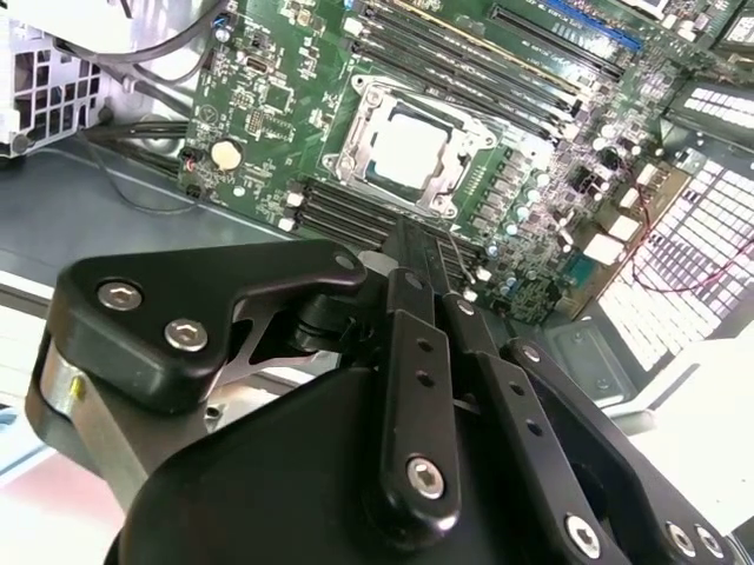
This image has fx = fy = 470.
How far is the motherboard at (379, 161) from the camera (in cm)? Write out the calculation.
Physical span ≈ 32.7 cm
Edge pixels: (184, 161), (662, 161)
Apparent span = 662 − 184 = 478 px
Depth = focal length × physical span / apparent span = 470 × 32.7 / 478 = 32.2 cm
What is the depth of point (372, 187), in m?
0.332
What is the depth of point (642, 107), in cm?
30.2
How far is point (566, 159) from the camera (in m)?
0.320
